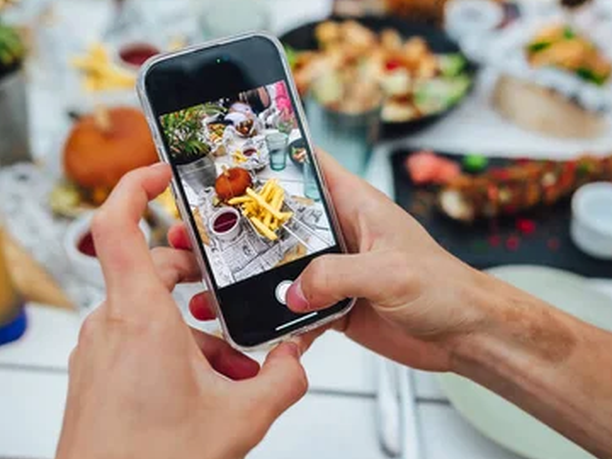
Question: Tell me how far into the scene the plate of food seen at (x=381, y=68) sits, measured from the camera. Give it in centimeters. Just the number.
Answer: 100.5

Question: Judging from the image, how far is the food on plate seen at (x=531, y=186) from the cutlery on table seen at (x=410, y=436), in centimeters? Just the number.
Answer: 33.3

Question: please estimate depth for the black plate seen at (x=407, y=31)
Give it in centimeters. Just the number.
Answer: 109.6

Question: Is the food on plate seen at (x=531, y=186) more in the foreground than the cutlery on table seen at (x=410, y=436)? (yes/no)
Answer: No.

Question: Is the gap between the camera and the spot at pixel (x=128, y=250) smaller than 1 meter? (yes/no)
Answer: Yes.

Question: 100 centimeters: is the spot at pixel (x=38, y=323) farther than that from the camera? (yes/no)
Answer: No.

